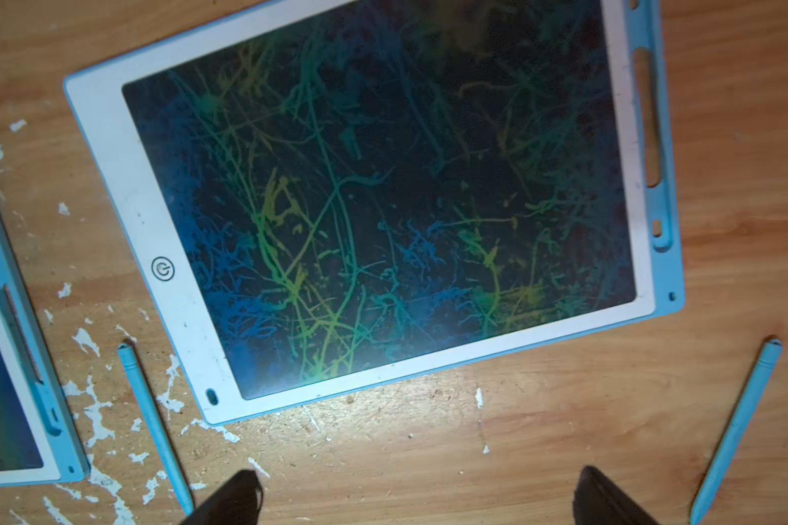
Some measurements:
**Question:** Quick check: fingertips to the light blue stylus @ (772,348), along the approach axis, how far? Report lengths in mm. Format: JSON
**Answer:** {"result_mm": 92}

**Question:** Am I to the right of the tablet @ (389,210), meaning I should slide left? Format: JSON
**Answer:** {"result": true}

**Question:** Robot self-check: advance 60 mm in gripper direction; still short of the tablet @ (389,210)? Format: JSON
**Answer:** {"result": true}

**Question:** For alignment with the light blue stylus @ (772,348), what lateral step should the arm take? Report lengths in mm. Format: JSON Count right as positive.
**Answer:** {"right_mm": 191}

